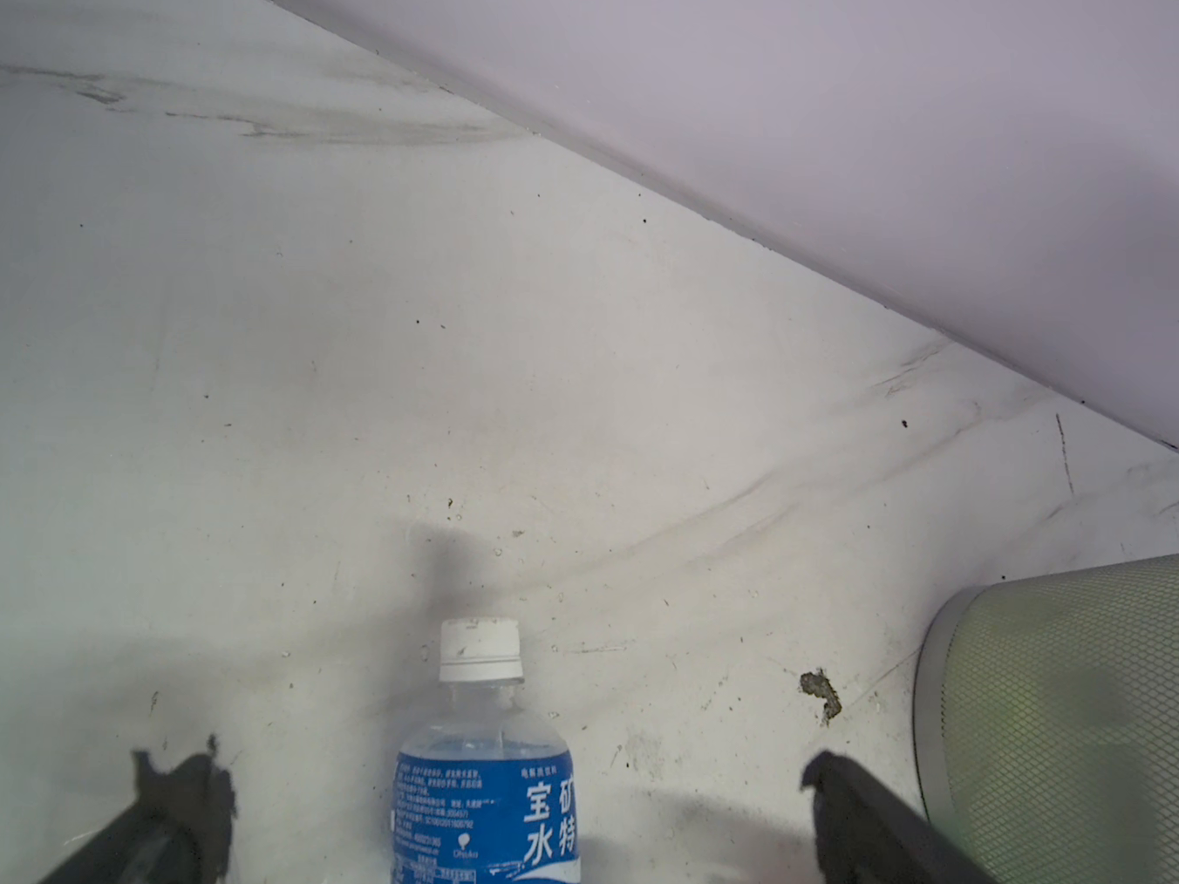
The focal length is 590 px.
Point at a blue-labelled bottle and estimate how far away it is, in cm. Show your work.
Position in the image: (486, 839)
Edge pixels: (392, 782), (575, 782)
Apparent span = 575 - 392 = 183 px
Real span: about 6.1 cm
Distance = focal length * real span / apparent span = 590 * 6.1 / 183 = 19.7 cm
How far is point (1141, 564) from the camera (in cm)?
31.2
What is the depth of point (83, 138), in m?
0.243
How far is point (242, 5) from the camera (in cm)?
29.1
